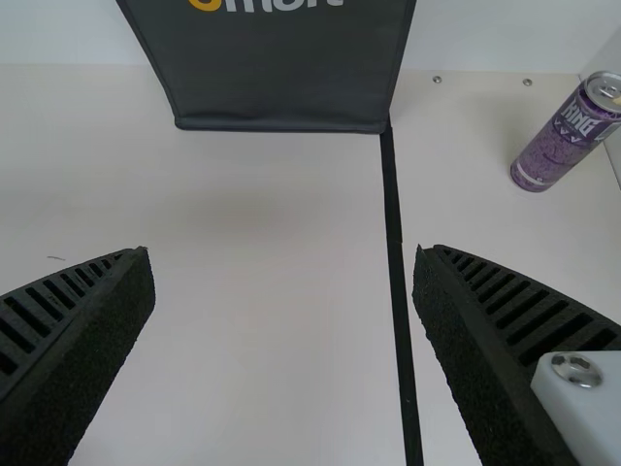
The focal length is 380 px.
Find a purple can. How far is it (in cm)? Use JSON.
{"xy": [559, 146], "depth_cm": 42.4}
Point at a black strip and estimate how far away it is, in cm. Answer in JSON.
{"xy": [396, 252], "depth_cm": 46.5}
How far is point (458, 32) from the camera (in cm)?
53.2
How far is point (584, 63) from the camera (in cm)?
57.2
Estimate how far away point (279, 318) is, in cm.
43.1
